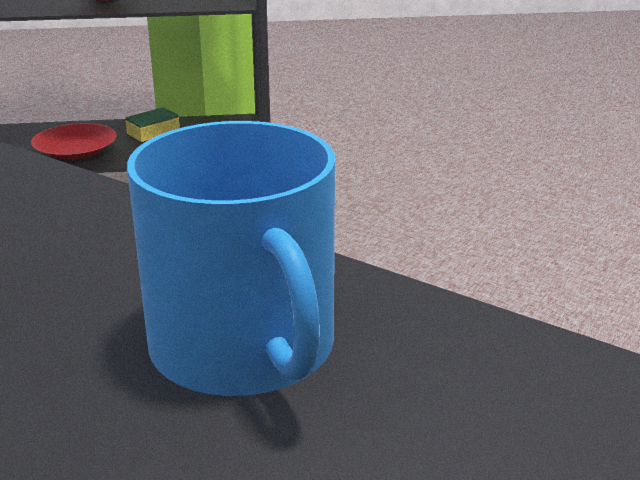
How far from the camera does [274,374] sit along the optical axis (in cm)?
38.4

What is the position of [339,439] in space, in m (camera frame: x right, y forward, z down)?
(0.008, 0.360, 0.082)

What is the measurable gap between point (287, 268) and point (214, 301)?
0.046 metres

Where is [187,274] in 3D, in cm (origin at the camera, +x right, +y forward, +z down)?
(-5.4, 35.9, 1.4)

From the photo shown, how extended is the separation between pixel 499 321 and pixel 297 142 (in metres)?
0.134

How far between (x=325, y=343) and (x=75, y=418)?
0.114 m

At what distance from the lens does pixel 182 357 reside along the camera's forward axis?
15.04 inches

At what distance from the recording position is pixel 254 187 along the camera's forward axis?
431 mm

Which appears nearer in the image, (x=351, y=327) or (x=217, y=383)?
(x=217, y=383)

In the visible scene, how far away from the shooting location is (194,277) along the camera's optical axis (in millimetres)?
358

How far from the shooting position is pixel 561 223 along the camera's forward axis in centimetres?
196.9

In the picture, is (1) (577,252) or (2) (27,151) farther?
(1) (577,252)

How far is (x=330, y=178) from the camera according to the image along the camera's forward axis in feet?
1.210

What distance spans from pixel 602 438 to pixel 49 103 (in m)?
2.534

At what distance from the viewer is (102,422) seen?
36.9 centimetres

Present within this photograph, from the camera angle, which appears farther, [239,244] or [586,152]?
[586,152]

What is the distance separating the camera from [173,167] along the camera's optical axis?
41.1 centimetres

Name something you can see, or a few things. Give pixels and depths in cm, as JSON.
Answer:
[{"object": "mug", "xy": [230, 252], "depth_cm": 35.0}]
